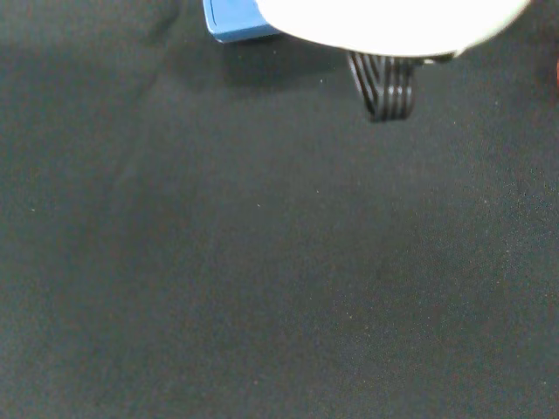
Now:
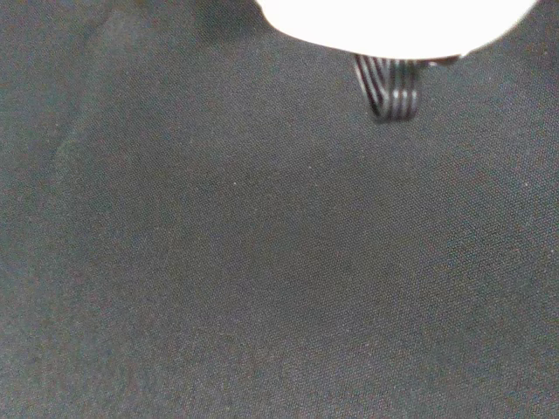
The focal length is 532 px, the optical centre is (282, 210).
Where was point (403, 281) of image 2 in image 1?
[393, 278]
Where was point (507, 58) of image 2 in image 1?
[467, 107]
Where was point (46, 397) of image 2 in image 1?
[108, 380]
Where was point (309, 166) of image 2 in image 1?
[317, 191]
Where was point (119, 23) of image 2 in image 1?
[164, 85]
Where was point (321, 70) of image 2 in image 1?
[324, 118]
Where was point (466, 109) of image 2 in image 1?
[437, 146]
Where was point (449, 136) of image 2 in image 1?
[424, 166]
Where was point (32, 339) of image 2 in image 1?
[96, 334]
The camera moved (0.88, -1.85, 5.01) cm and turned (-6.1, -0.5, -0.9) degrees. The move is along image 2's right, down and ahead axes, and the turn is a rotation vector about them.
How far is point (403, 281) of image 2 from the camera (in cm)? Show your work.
In image 1: (393, 278)
Lens distortion: small
Corrected for the turn = (393, 278) rotated by (6.1, 0.5, 0.9) degrees = (396, 223)
Shift in y = 223 − 281 = -58 px
Pixels from centre = 223 − 210 = 13 px
Depth = (focal length × move down − pixels from centre × move ahead) ÷ shift = (532 × (-1.85) − 13 × 5.01) ÷ (-58) = (-984.2 − 65.13) ÷ (-58) = -1049.33 ÷ (-58) = 18.1 cm
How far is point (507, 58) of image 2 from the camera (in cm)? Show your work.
In image 1: (467, 107)
Lens distortion: small
Corrected for the turn = (467, 107) rotated by (6.1, 0.5, 0.9) degrees = (479, 49)
Shift in x = 479 − 507 = -28 px
Pixels from centre = 479 − 282 = 197 px
Depth = (focal length × move right − pixels from centre × move ahead) ÷ shift = (532 × 0.88 − 197 × 5.01) ÷ (-28) = (468.16 − 986.97) ÷ (-28) = -518.81 ÷ (-28) = 18.5 cm
